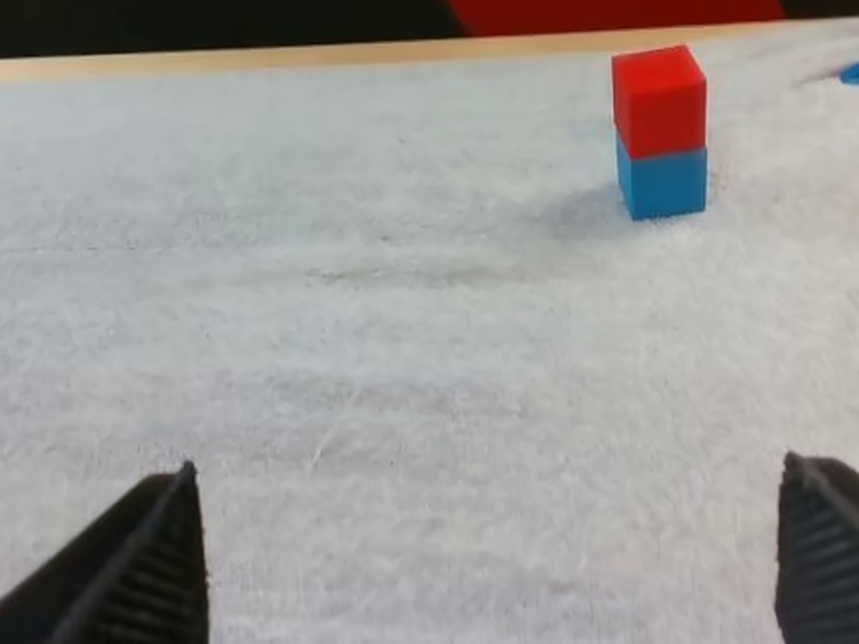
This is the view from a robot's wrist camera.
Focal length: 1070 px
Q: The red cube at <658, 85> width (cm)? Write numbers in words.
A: Five centimetres.
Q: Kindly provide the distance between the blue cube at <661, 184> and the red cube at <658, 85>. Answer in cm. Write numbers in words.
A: Six centimetres.
